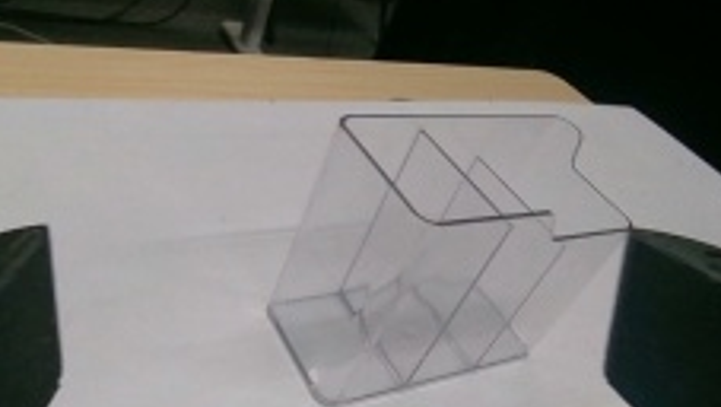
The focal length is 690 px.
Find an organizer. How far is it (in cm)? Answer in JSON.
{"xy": [458, 230], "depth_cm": 22.6}
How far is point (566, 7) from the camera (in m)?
1.130
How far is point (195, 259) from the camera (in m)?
0.327
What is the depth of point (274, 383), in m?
0.286
